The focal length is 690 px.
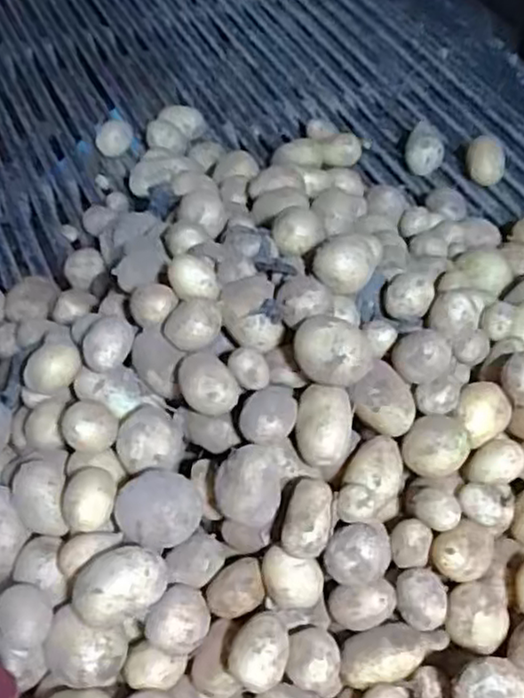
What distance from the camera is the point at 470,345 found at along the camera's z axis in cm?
53.3

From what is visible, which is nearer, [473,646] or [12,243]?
[473,646]

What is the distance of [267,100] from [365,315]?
574mm

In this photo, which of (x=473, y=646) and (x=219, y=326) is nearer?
(x=473, y=646)

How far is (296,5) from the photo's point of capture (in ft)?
3.816

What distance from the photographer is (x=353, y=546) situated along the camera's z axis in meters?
0.430

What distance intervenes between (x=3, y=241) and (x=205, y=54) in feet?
1.519

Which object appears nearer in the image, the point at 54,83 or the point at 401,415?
the point at 401,415

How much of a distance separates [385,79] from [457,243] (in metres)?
0.400

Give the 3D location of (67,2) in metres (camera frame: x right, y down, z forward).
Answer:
(-0.312, -0.560, 1.237)

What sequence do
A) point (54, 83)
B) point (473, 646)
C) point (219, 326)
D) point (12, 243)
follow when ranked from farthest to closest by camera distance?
point (54, 83) → point (12, 243) → point (219, 326) → point (473, 646)

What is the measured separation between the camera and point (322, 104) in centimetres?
99.2

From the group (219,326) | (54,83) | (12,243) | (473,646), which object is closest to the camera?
(473,646)

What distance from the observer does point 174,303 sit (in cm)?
53.2

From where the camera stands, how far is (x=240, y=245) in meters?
0.565

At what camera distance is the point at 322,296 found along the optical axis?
0.497 metres

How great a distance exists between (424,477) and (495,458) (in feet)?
0.187

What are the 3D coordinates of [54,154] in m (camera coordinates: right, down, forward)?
(-0.261, -0.243, 0.946)

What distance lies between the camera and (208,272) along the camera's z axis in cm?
53.0

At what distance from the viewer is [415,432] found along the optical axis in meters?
0.490

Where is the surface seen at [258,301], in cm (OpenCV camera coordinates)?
(0.0, -3.2, 51.5)

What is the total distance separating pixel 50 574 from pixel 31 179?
0.572m

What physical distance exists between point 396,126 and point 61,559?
73.8cm
